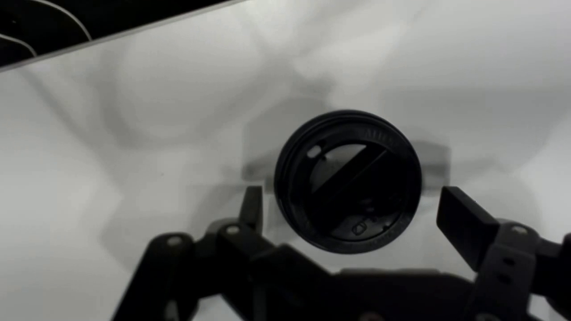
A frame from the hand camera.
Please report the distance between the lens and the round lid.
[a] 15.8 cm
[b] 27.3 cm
[a]
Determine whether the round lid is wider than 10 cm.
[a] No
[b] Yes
[a]
